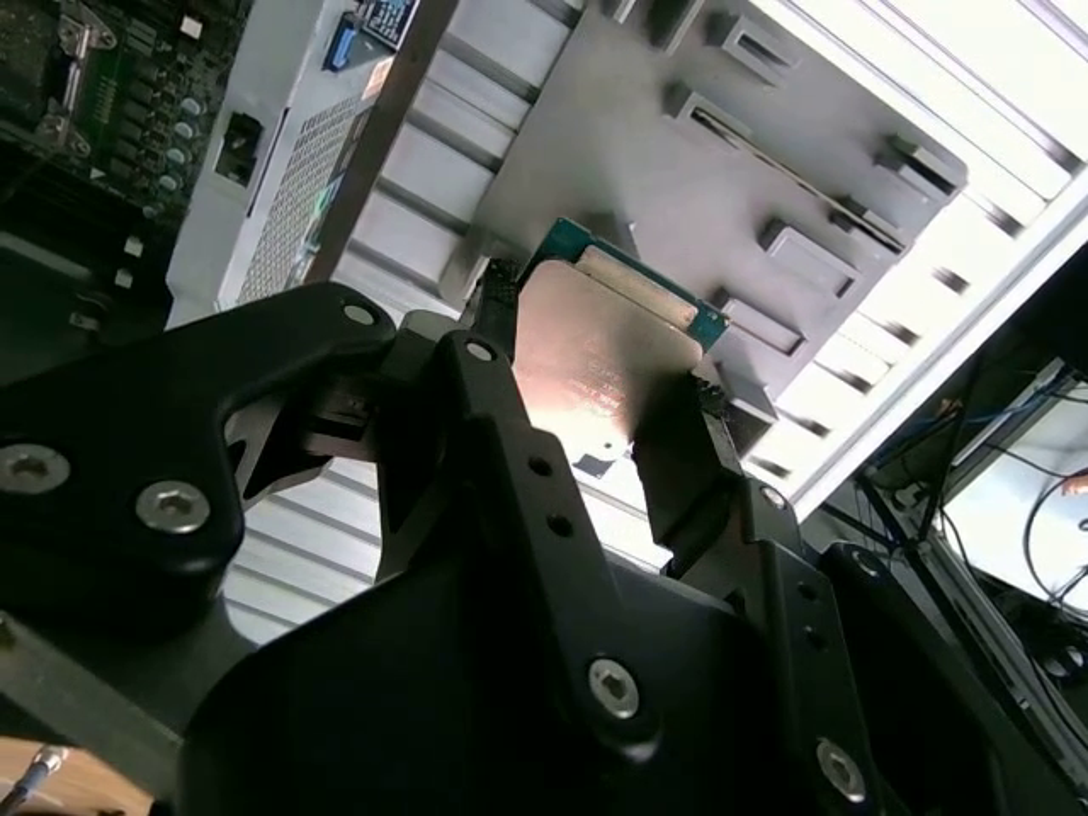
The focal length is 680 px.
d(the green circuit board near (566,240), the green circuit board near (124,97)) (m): 0.299
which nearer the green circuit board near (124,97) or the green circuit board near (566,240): green circuit board near (566,240)
